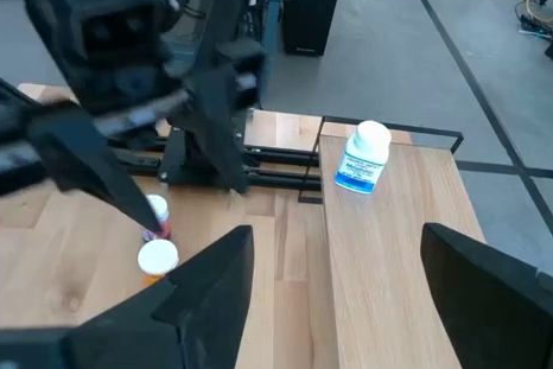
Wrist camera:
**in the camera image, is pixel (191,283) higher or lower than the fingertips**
Lower.

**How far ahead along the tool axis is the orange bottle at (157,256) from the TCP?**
0.295m.

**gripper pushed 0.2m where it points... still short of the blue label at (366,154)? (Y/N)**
Y.

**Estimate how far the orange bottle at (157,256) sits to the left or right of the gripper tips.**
Left 0.188m.

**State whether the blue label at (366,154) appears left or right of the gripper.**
Right.

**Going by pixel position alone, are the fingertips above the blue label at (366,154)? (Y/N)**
N.

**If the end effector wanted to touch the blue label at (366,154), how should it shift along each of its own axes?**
Right 0.056m, then down 0.072m, then forward 0.312m.

